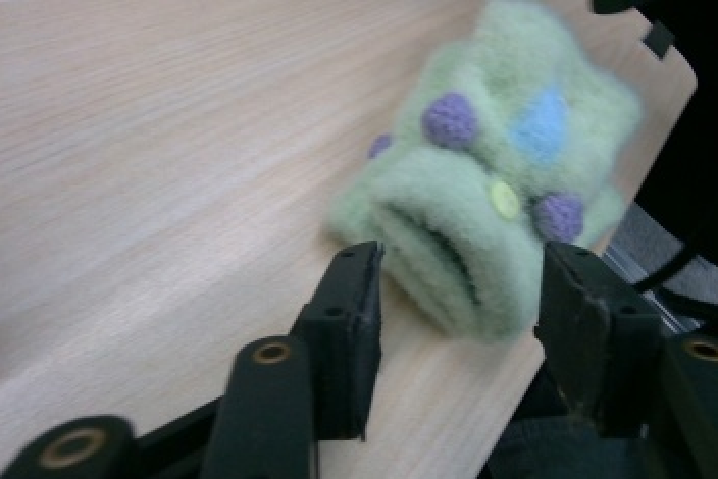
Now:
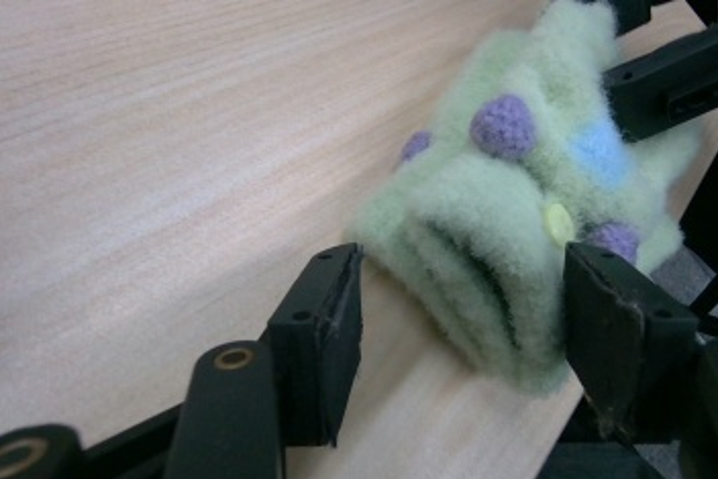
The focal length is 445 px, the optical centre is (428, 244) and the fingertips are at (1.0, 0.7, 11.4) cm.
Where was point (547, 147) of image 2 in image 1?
[488, 135]
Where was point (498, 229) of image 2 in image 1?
[447, 203]
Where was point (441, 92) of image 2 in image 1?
[401, 101]
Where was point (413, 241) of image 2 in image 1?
[378, 224]
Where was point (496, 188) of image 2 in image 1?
[445, 172]
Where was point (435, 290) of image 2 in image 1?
[402, 264]
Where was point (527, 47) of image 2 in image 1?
[470, 48]
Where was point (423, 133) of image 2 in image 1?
[384, 135]
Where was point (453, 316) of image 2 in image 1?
[420, 285]
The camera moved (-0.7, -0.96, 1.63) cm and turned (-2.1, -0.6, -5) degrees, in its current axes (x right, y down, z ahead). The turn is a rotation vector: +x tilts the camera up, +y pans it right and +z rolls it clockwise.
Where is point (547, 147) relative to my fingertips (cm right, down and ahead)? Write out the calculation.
Same point in image 1: (488, 135)
Lens distortion: small
Corrected for the turn = (488, 135) rotated by (2.1, 0.6, 5) degrees = (503, 123)
Disparity in x = 503 - 547 = -44 px
Pixels from centre = 503 - 428 = 75 px
Depth = (focal length · move right - pixels from centre · move ahead) / disparity = (445 · (-0.7) - 75 · 1.63) / (-44) = (-311.5 - 122.25) / (-44) = -433.75 / (-44) = 9.9 cm
Right of the camera = (x - centre x) · depth / focal length = (547 - 428) · 9.9 / 445 = 2.6 cm
Down from the camera = (y - centre y) · depth / focal length = (147 - 244) · 9.9 / 445 = -2.2 cm
From the fingertips = (right, down, depth) - fingertips = (2.6, -2.2, 9.9) - (1.0, 0.7, 11.4) = (1.6, -2.9, -1.5) cm
Is that point where the fingertips would close? no
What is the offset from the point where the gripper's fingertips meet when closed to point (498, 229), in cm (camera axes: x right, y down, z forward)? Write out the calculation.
Same point in image 1: (447, 203)
Lens distortion: small
Corrected for the turn = (447, 203) rotated by (2.1, 0.6, 5) degrees = (456, 189)
Disparity in x = 456 - 498 = -42 px
Pixels from centre = 456 - 428 = 28 px
Depth = (focal length · move right - pixels from centre · move ahead) / disparity = (445 · (-0.7) - 28 · 1.63) / (-42) = (-311.5 - 45.64) / (-42) = -357.14 / (-42) = 8.5 cm
Right of the camera = (x - centre x) · depth / focal length = (498 - 428) · 8.5 / 445 = 1.3 cm
Down from the camera = (y - centre y) · depth / focal length = (229 - 244) · 8.5 / 445 = -0.3 cm
From the fingertips = (right, down, depth) - fingertips = (1.3, -0.3, 8.5) - (1.0, 0.7, 11.4) = (0.3, -1.0, -2.9) cm
Is that point where the fingertips would close? no
